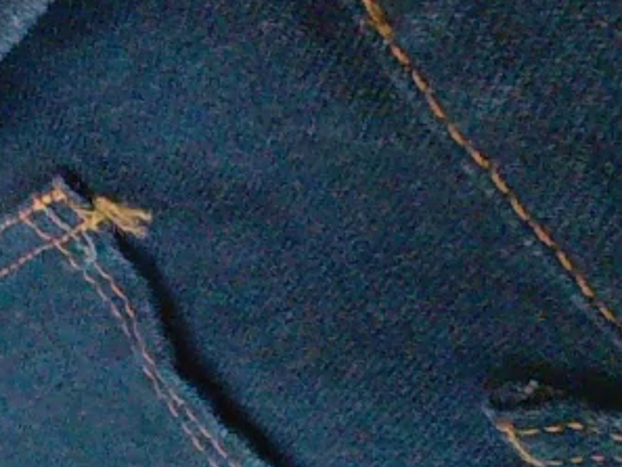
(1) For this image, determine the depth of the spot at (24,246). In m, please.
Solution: Depth: 0.152 m.
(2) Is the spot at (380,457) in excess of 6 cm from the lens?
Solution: Yes
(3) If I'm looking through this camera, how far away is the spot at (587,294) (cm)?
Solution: It's 9.5 cm away.
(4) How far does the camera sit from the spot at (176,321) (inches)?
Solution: Its depth is about 5.4 in.
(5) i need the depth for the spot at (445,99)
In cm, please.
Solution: 9.2 cm or so.
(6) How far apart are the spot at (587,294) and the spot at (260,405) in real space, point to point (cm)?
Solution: It comes to 5.9 cm.
